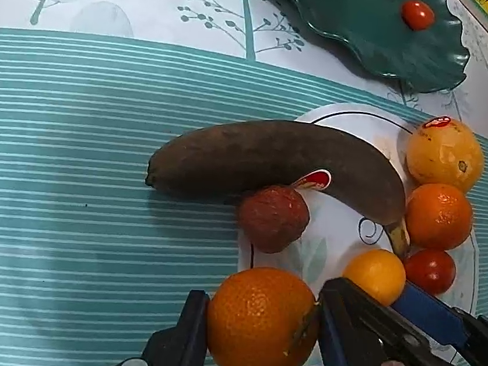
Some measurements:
**Question:** If I want a cropped picture showing the pale yellow-orange fruit near (x=443, y=155) without the wrinkled brown fruit near (x=274, y=217), should I cut from the right or left side? Format: JSON
**Answer:** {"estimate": "left"}

**Question:** Viewed from the camera, which direction does the red tomato near (x=431, y=273) move if it trades places with the wrinkled brown fruit near (x=274, y=217): left or right? Format: JSON
**Answer:** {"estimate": "left"}

**Question:** In pixel coordinates where y counts downward from the top row, which of the pale yellow-orange fruit near (x=443, y=155) or the red tomato near (x=431, y=273) has the smaller y value? Format: JSON
**Answer:** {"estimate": "the pale yellow-orange fruit"}

